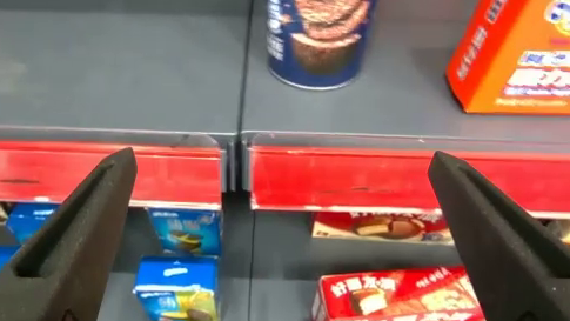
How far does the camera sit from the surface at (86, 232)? 0.083 metres
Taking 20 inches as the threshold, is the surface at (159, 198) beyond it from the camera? No
